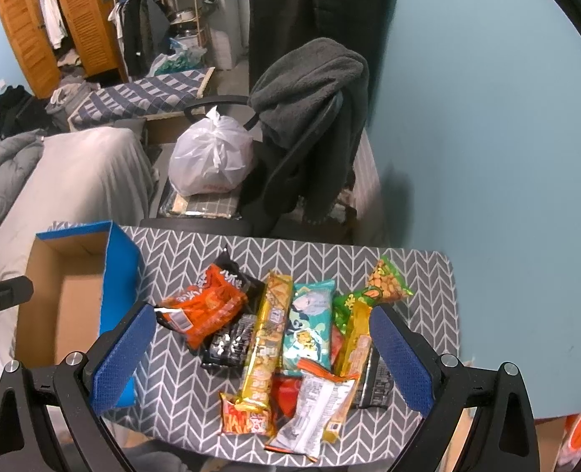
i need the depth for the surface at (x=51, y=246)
0.365 m
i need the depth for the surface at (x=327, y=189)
0.648 m
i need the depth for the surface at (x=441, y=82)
0.442 m
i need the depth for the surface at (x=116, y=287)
0.333 m
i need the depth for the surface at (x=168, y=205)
0.705 m
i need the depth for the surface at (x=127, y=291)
0.368 m
